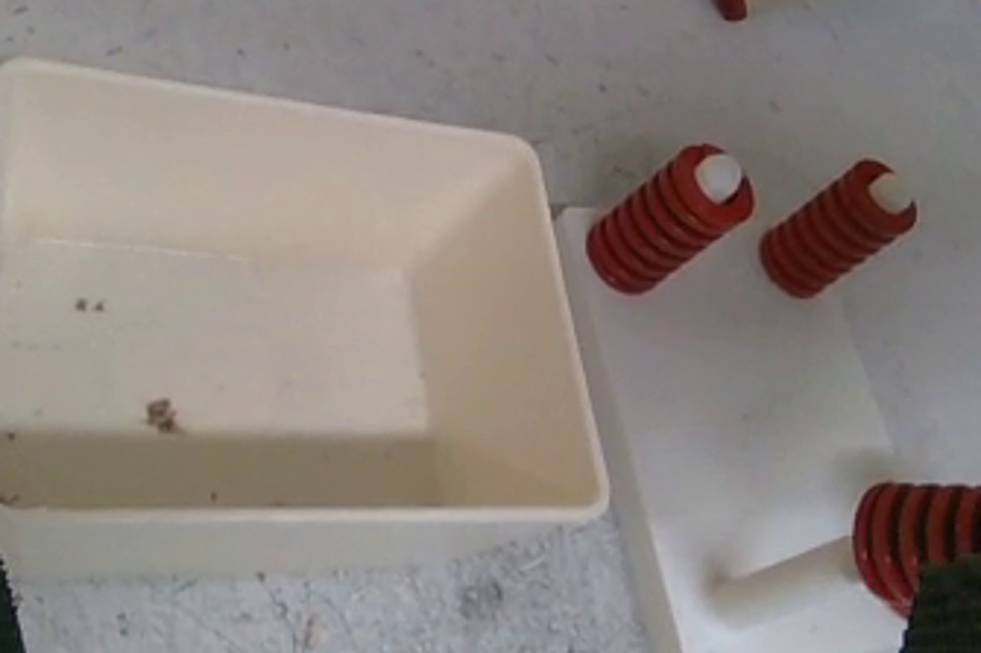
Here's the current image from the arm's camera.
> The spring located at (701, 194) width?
~27 mm
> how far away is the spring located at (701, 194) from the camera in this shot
~355 mm
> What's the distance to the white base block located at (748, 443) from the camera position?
~383 mm
